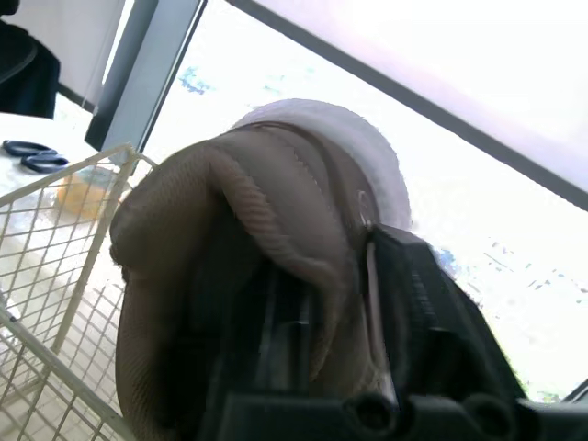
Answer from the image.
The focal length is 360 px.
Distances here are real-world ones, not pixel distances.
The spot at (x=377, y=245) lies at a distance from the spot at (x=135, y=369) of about 0.064 m.
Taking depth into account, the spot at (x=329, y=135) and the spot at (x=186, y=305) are 0.064 m apart.
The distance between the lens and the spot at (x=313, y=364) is 0.072 m.
